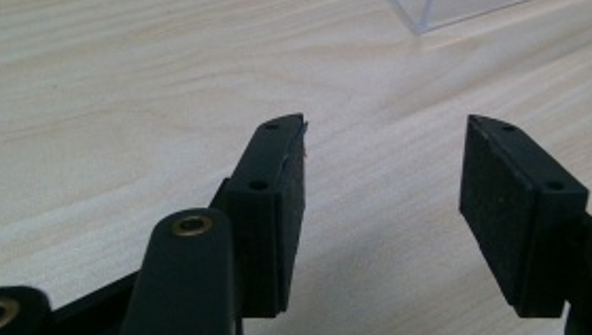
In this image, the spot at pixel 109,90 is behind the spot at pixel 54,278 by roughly 30 millimeters.
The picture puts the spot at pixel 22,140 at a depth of 149 millimeters.
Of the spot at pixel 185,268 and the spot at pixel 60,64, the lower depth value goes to the spot at pixel 185,268.
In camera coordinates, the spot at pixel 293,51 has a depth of 166 millimeters.
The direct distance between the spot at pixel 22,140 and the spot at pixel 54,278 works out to 46 millimeters.
